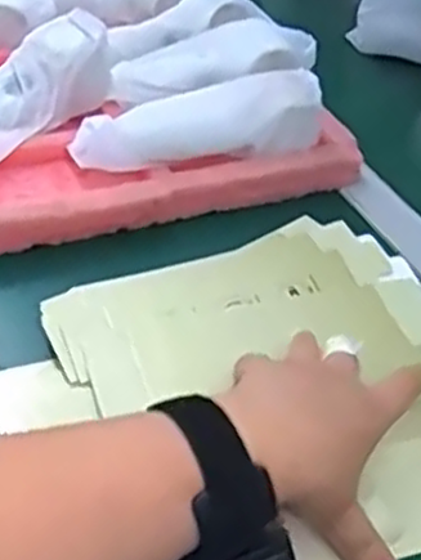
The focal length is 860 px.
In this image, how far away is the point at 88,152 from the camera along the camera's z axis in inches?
25.26

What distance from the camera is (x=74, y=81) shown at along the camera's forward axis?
2.242 ft

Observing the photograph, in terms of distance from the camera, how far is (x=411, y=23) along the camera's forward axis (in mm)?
879

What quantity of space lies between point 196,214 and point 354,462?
0.958 ft

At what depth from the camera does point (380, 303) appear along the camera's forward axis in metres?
0.549

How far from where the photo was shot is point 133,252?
62.9cm

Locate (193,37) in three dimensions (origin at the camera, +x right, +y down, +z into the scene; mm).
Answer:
(-14, -207, 745)

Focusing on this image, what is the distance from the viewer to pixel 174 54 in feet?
2.400

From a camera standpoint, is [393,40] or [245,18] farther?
[393,40]

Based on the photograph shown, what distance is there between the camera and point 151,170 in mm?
638

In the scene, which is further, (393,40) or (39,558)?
(393,40)

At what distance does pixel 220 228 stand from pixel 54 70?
0.587 feet

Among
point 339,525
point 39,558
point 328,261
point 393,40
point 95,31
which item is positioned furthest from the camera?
point 393,40

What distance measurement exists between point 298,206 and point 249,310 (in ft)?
0.511

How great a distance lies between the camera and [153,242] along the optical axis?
2.102 ft

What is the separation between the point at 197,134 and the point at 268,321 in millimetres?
182

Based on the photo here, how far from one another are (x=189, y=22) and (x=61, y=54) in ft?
0.503

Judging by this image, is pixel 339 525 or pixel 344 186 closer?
pixel 339 525

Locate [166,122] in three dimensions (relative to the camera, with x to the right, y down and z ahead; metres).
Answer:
(-0.032, -0.116, 0.643)

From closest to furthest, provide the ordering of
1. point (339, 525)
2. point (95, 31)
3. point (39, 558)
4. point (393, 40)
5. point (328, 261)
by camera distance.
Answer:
point (39, 558) < point (339, 525) < point (328, 261) < point (95, 31) < point (393, 40)

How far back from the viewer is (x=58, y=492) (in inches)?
12.10

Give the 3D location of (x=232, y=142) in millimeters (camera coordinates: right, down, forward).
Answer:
(17, -104, 655)

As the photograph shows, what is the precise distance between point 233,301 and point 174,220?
0.125 m
